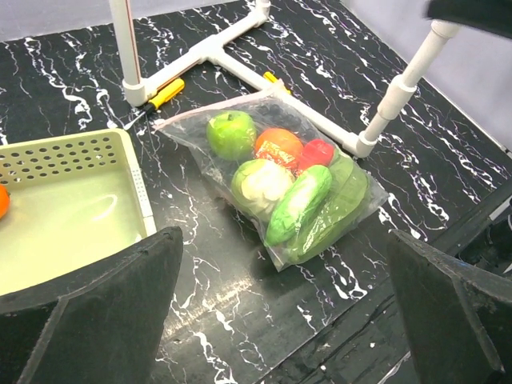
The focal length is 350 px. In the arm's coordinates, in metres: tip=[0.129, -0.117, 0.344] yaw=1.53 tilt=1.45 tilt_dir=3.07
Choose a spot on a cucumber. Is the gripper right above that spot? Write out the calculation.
Cucumber: pixel (295, 210)
Going straight down, the gripper lands at: (221, 353)
Error right in the image ≈ 0.067 m
Error up in the image ≈ 0.150 m
Image right, in the arm's axes = (cos(yaw), sin(yaw)) = (cos(1.53), sin(1.53)) = (0.041, 0.999)
Image up, in the arm's axes = (-sin(yaw), cos(yaw)) = (-0.999, 0.041)
Move = error right × image right + error up × image up = 0.067 × (0.041, 0.999) + 0.150 × (-0.999, 0.041) = (-0.147, 0.073) m
Target = tip + move = (0.129, -0.117) + (-0.147, 0.073) = (-0.018, -0.044) m
Length of the move = √((-0.147)² + 0.073²) = 0.164 m
Lined up (within 0.02 m)? 0.164 ≥ 0.02, so no
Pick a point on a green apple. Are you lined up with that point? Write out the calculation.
Green apple: pixel (231, 131)
Going straight down, the gripper lands at: (221, 353)
Error right in the image ≈ -0.020 m (as if seen from straight overhead; perspective puts the point's pixel right of the landing spot)
Error up in the image ≈ 0.293 m
Image right, in the arm's axes = (cos(yaw), sin(yaw)) = (cos(1.53), sin(1.53)) = (0.041, 0.999)
Image up, in the arm's axes = (-sin(yaw), cos(yaw)) = (-0.999, 0.041)
Move = error right × image right + error up × image up = -0.020 × (0.041, 0.999) + 0.293 × (-0.999, 0.041) = (-0.294, -0.008) m
Target = tip + move = (0.129, -0.117) + (-0.294, -0.008) = (-0.165, -0.125) m
Length of the move = √((-0.294)² + (-0.008)²) = 0.294 m
Lined up (within 0.02 m)? 0.294 ≥ 0.02, so no
